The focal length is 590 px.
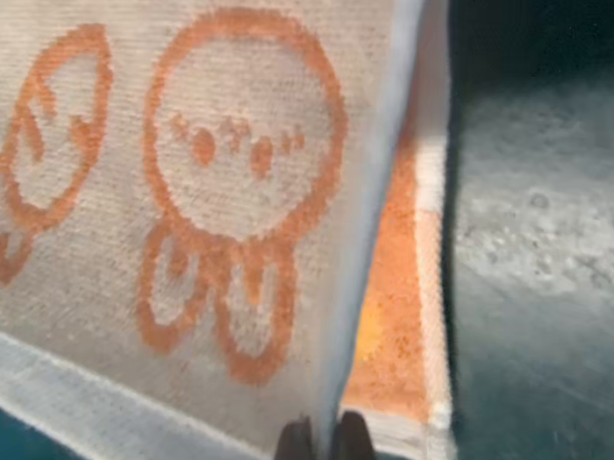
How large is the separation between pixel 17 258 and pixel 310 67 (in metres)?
0.096

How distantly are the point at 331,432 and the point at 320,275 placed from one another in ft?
0.096

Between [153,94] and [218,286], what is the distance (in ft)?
0.144

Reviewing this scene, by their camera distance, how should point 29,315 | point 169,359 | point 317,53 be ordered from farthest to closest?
point 29,315
point 169,359
point 317,53

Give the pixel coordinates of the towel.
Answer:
(102, 40)

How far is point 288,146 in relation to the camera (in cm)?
12.1

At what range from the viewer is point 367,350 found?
165mm

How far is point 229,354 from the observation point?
4.93 inches

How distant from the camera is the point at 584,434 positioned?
0.148 metres

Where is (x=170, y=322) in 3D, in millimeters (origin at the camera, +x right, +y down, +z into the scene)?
(-30, 18, 134)

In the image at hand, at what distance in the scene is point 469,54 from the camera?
11.3 cm

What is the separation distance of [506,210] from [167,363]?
7.9 cm

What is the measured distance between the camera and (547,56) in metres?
0.106

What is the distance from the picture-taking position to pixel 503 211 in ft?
0.419

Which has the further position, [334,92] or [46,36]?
[46,36]

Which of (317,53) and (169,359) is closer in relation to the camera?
(317,53)

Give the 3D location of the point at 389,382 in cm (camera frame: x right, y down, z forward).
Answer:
(2.2, 3.7, 16.6)

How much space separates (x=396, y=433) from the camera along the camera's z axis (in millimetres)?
176
